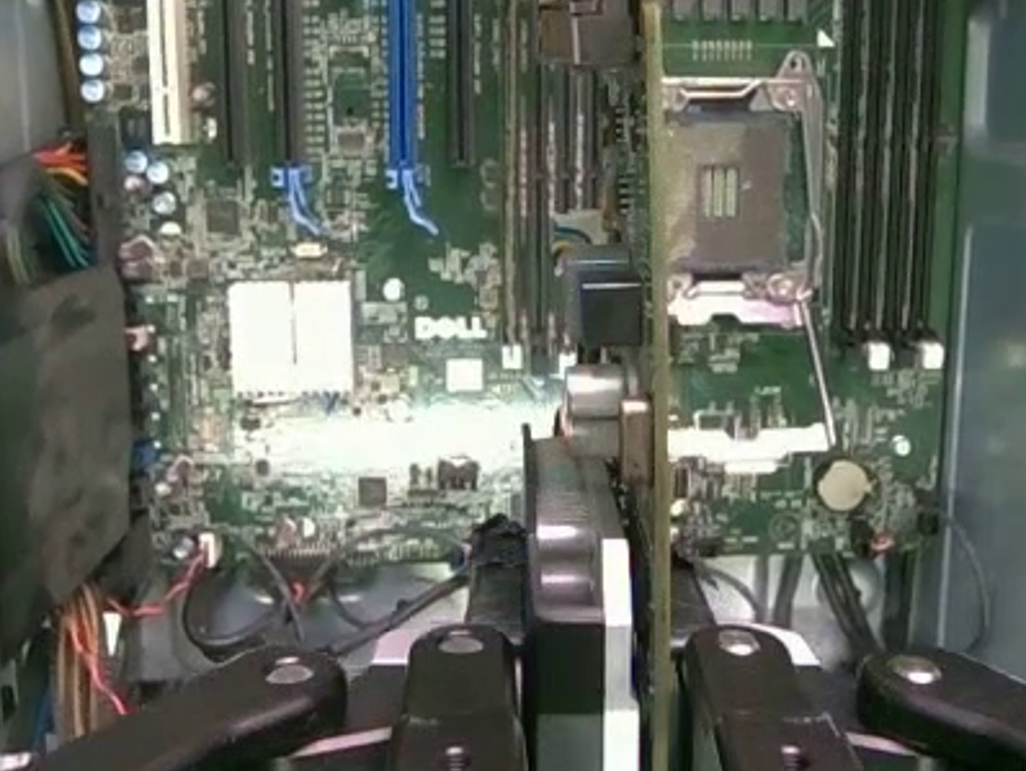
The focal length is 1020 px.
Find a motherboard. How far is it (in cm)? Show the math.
Pixel: (364, 176)
Endpoints: (122, 173), (954, 143)
Apparent span = sqrt((954 - 122)**2 + (173 - 143)**2) = 833 px
True span ~ 30.3 cm
Distance = focal length * true span / apparent span = 1020 * 30.3 / 833 = 37.1 cm
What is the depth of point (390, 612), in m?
0.390
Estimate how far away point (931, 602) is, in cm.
40.3
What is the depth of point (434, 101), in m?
0.366
